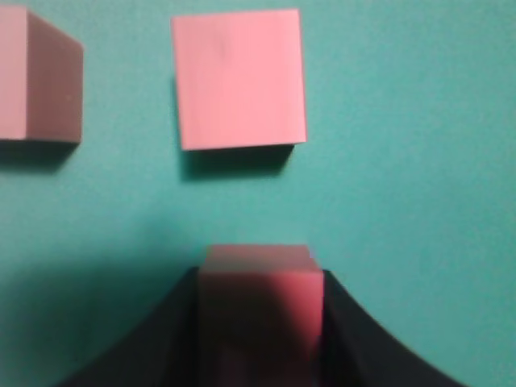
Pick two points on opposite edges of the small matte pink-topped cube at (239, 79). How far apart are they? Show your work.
Real size ≈ 2.9 cm
Endpoints: (177, 83), (302, 75)
Apparent size = √((302 - 177)² + (83 - 75)²) = 125 px
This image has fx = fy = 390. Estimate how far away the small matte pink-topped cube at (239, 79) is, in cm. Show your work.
Depth = focal length × real size / apparent size = 390 × 2.9 / 125 = 9.0 cm
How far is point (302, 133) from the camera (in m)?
0.093
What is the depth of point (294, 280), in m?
0.094
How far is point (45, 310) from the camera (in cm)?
12.3
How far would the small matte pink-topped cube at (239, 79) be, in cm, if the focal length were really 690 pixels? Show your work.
Depth = focal length × real size / apparent size = 690 × 2.9 / 125 = 16.0 cm
